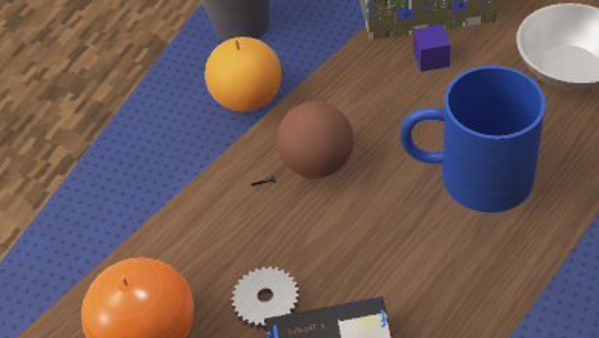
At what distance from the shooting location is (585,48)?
0.861 meters

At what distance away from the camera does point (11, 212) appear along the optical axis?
1852mm

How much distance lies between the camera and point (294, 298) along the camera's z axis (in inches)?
28.16

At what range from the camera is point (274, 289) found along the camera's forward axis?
0.723 metres

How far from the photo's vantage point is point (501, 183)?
724 mm

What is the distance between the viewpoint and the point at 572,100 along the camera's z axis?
0.826 m
